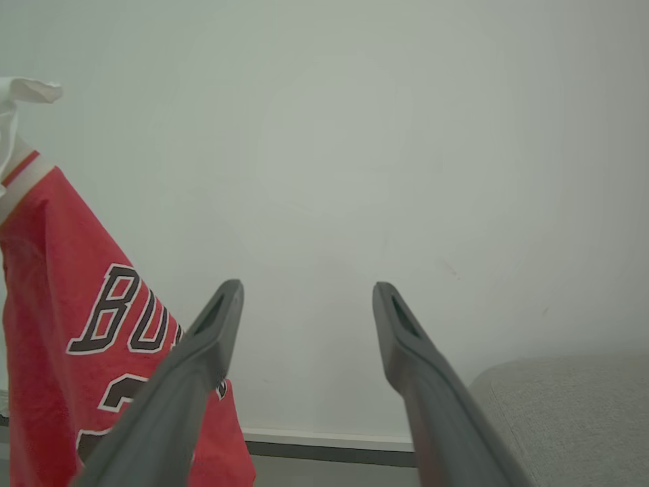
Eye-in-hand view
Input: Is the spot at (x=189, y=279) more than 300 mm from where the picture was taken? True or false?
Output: true
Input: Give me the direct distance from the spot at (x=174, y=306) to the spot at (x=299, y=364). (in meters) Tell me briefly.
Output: The spot at (x=174, y=306) and the spot at (x=299, y=364) are 0.287 m apart.
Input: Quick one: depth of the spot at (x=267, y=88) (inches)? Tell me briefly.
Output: The distance between the lens and the spot at (x=267, y=88) is 21.7 in.
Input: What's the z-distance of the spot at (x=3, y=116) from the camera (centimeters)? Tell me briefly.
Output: The spot at (x=3, y=116) is at a depth of 18.0 cm.
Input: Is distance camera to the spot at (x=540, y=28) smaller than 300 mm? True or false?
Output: false
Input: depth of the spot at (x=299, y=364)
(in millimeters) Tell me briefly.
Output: In this image, the depth of the spot at (x=299, y=364) is roughly 655 mm.
